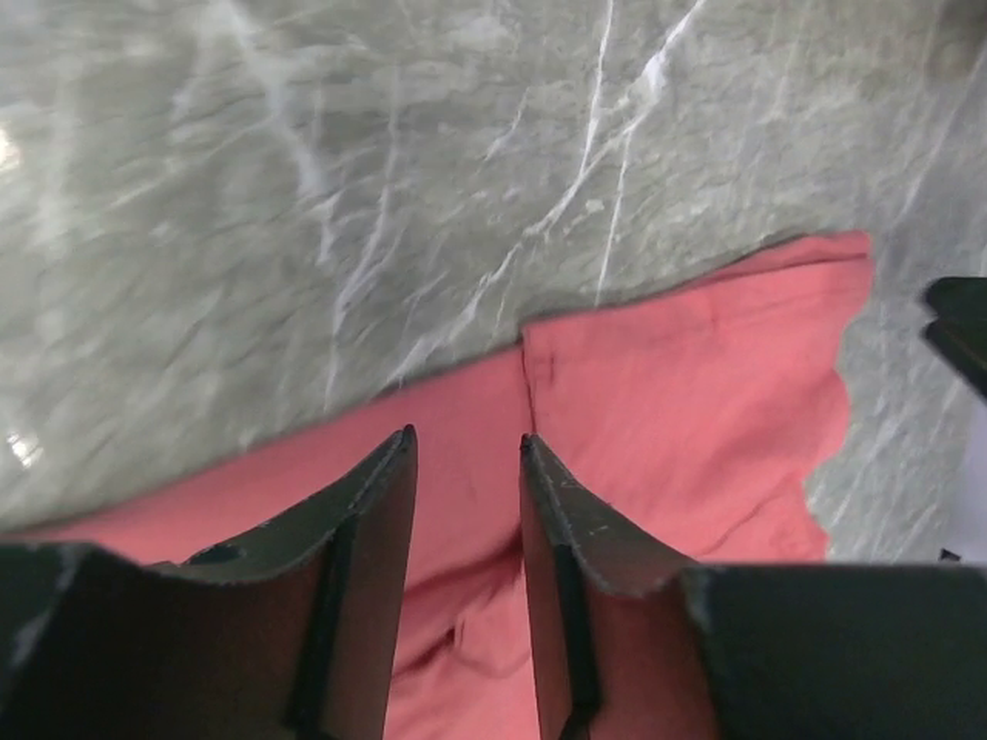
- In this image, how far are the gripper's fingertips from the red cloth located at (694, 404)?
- approximately 14.9 centimeters
